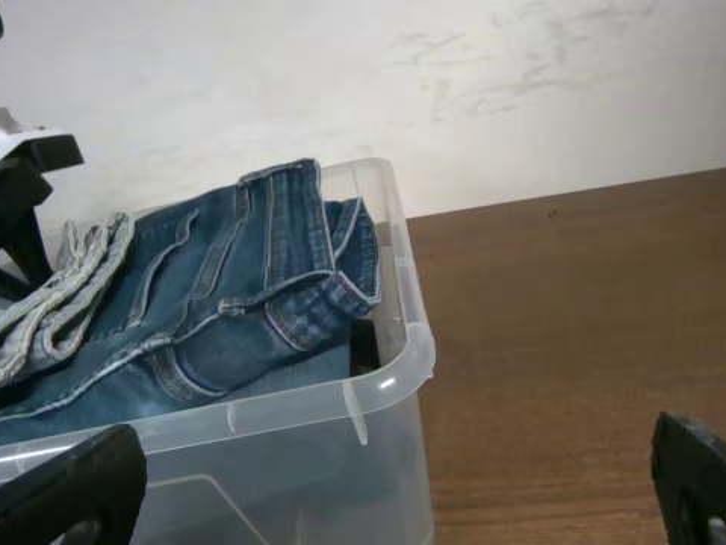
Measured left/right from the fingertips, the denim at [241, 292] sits 0.073 m to the left.
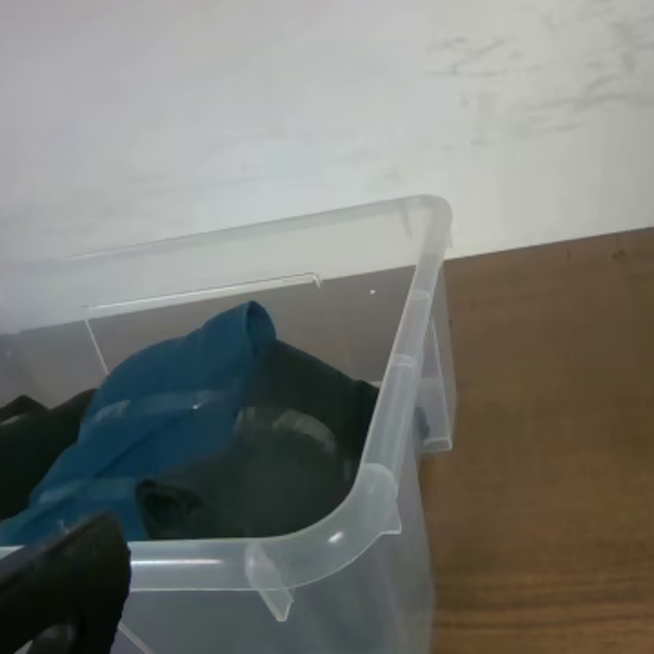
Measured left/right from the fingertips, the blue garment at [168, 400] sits 0.140 m to the left.
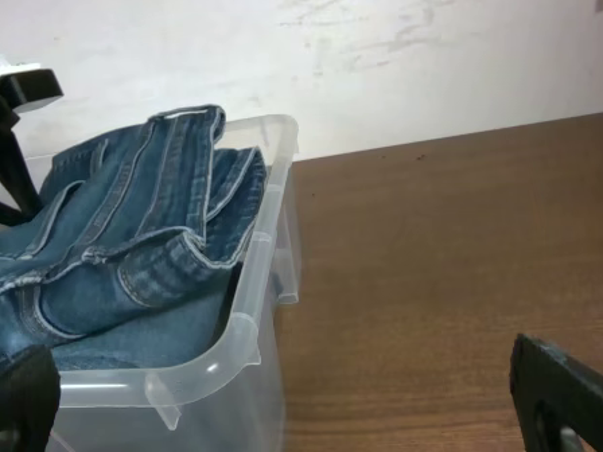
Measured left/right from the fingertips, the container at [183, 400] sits 0.028 m to the left.
